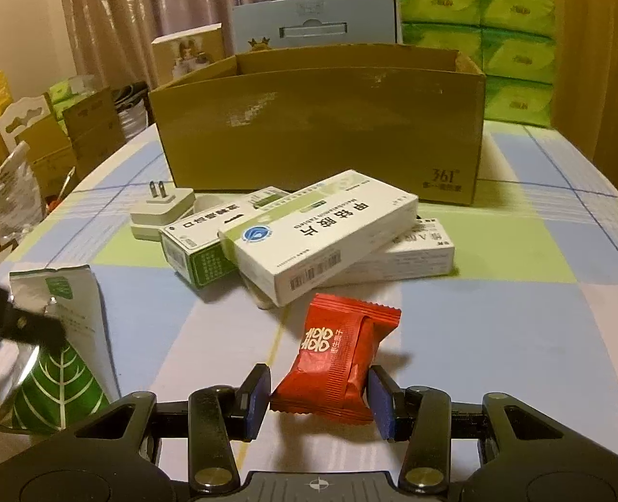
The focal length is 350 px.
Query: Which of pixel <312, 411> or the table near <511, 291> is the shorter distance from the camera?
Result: Pixel <312, 411>
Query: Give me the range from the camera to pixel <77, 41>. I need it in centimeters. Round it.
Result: About 138 centimeters
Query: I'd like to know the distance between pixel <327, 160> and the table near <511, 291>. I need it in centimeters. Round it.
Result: About 20 centimeters
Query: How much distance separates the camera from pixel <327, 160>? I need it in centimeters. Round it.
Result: About 34 centimeters
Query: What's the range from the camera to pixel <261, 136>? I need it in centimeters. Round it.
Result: About 34 centimeters
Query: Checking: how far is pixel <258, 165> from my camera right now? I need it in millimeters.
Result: About 360 millimeters
